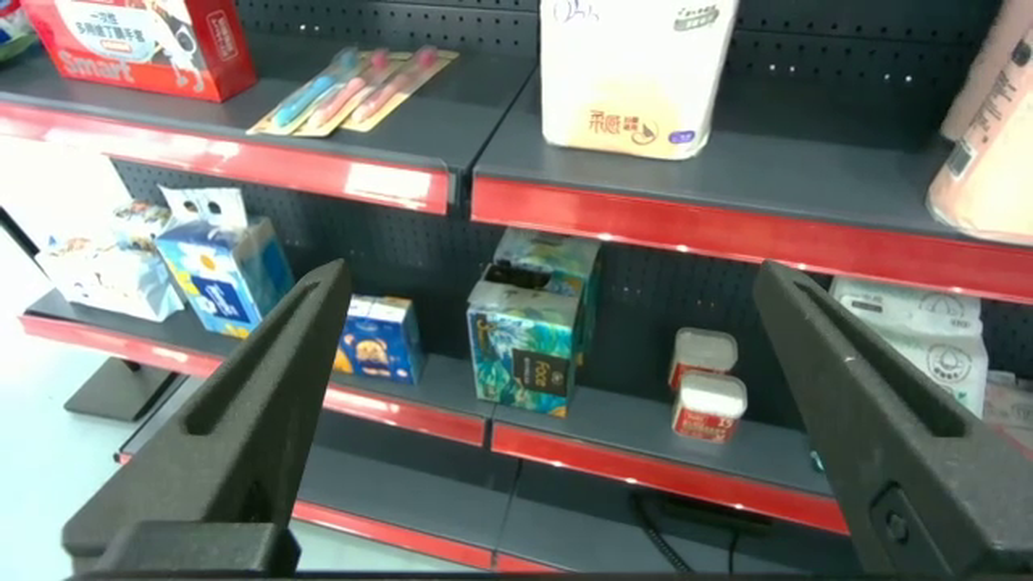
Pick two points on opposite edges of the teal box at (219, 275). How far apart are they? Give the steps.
Physical span: about 15.8 cm
Edges: (186, 295), (277, 242)
Span in pixels = sqrt((277 - 186)^2 + (295 - 242)^2) = 105 px
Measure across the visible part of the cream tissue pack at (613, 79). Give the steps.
Physical span: about 15.2 cm
Edges: (543, 79), (719, 79)
Span in pixels = 719 - 543 = 176 px
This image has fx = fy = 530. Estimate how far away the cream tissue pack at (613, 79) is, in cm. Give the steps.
Depth = focal length * physical span / span in pixels = 530 * 15.2 / 176 = 45.8 cm
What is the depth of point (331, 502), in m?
0.964
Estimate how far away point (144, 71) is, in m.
0.585
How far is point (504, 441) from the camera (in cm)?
74.3
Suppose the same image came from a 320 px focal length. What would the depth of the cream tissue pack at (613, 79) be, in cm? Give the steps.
Depth = focal length * physical span / span in pixels = 320 * 15.2 / 176 = 27.6 cm
